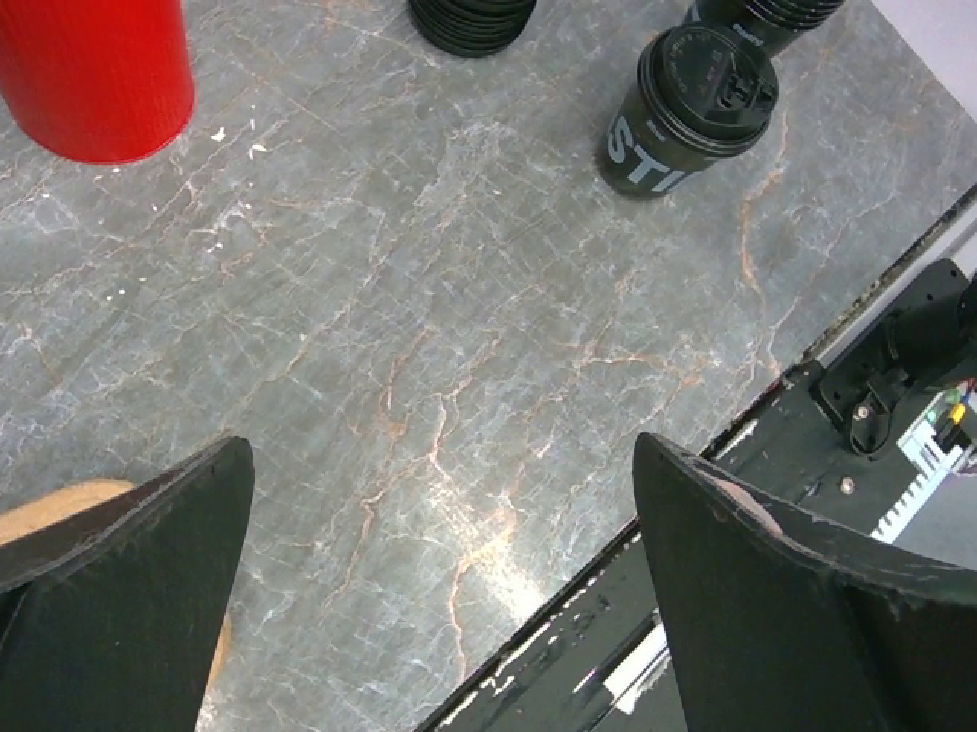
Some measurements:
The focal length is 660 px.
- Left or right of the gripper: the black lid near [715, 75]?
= right
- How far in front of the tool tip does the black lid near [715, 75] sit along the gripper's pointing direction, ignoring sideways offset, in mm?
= 306
